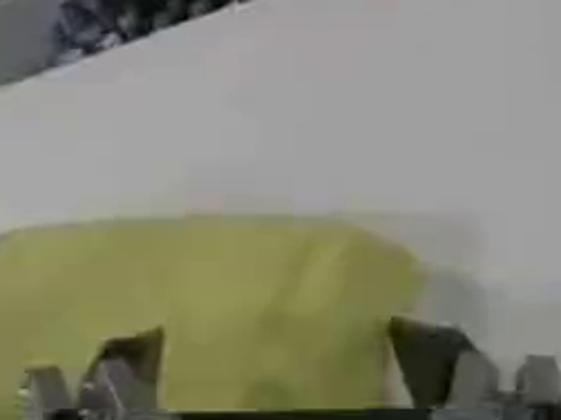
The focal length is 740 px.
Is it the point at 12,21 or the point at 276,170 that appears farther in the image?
the point at 12,21

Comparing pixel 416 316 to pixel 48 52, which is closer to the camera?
pixel 416 316

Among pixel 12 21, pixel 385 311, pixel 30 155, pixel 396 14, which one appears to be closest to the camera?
pixel 385 311

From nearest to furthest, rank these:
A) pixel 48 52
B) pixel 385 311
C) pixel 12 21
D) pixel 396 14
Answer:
pixel 385 311
pixel 396 14
pixel 12 21
pixel 48 52

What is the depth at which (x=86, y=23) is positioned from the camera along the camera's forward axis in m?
1.35

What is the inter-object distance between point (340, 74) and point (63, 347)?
0.20 m

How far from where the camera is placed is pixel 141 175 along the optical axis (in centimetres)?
41.5

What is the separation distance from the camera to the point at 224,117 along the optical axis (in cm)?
42.6

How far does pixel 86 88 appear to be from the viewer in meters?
0.55

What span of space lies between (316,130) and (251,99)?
0.219 feet

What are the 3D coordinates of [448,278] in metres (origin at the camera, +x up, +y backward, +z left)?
(-0.024, -0.266, -0.059)

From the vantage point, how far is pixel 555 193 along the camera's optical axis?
0.27 meters

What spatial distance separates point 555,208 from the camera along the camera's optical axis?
26.9 centimetres

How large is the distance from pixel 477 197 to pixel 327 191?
7.1cm

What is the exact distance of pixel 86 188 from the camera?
0.43 m

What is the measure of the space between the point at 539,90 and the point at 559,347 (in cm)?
13.7

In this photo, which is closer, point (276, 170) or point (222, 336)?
point (222, 336)

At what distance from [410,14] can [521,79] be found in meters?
0.11

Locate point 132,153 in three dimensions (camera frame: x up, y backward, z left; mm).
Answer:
(34, -440, 88)

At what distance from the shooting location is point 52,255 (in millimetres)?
355

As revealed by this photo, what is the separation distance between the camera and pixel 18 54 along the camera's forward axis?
1406 mm

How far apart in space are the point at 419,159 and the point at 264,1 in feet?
0.83

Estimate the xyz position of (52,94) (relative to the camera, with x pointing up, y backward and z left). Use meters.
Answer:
(0.089, -0.569, 0.177)
